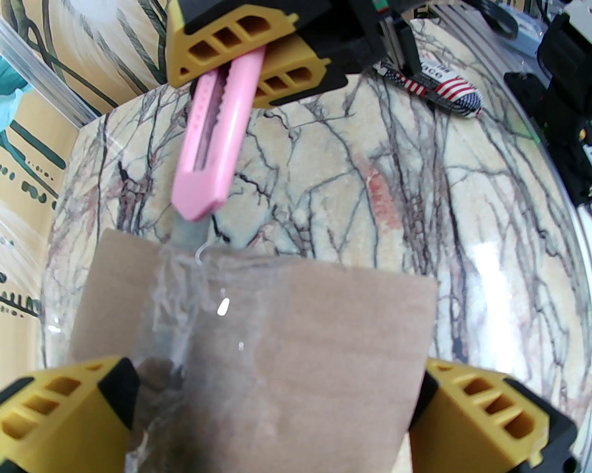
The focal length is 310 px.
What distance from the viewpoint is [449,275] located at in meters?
0.22

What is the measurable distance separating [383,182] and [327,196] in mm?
56

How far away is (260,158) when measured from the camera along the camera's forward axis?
12.97 inches

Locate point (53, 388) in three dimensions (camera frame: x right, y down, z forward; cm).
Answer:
(-6.3, 4.8, 6.3)

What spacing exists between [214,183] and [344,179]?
0.21 meters

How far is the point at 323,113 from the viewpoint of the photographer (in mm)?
328

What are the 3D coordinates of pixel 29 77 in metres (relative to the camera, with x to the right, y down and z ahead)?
(-0.467, -0.291, 0.394)

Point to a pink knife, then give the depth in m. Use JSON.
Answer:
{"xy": [215, 138], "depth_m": 0.102}

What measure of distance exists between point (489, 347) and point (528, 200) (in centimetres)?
14.8

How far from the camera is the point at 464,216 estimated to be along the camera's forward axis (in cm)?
23.5

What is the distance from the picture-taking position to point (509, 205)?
22.1 centimetres

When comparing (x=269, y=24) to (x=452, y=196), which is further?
(x=452, y=196)

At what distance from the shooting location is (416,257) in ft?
0.78

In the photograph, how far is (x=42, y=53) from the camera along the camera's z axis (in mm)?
385

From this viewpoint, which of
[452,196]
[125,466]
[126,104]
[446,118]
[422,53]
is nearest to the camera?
[125,466]

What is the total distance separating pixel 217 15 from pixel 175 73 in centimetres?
3.4

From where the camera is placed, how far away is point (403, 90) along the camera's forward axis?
0.31 m

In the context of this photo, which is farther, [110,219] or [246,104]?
[110,219]
